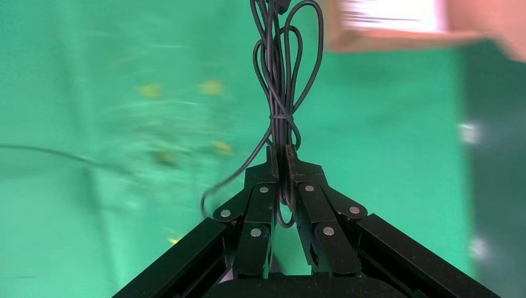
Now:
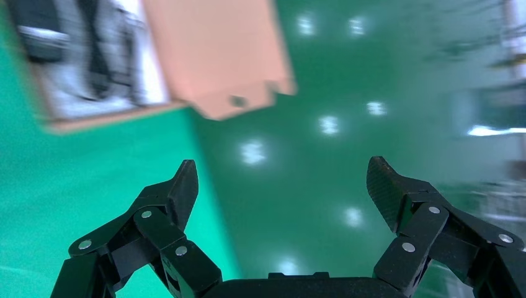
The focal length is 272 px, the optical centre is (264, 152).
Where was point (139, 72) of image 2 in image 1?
out of view
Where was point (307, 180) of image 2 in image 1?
out of view
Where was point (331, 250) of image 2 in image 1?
out of view
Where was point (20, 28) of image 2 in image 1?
out of view
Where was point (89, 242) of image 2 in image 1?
on the gripper
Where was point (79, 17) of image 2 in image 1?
out of view
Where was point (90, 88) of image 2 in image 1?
out of view
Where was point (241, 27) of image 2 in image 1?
out of view
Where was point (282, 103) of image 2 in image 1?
out of view
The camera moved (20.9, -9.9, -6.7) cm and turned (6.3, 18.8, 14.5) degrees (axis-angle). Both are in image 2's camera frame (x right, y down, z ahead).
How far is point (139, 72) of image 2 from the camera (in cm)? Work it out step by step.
Match in image 1: out of view, so can't triangulate
Depth by eye ≈ 42.5 cm
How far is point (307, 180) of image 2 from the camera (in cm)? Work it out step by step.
Match in image 1: out of view, so can't triangulate
Depth by eye ≈ 63.7 cm
